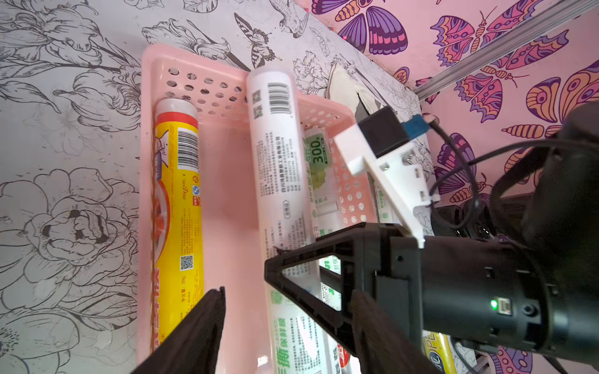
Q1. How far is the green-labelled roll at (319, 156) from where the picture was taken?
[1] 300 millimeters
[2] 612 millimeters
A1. 1

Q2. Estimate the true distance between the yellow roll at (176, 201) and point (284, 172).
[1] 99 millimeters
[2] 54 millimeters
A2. 1

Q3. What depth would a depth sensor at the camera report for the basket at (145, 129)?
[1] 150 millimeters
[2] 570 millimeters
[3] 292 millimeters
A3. 1

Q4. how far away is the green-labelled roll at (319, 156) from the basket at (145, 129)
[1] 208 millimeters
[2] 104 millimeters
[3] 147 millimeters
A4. 1

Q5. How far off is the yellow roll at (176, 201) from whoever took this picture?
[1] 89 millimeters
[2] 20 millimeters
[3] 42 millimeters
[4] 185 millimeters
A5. 4

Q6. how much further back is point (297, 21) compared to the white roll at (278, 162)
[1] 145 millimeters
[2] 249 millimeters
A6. 2

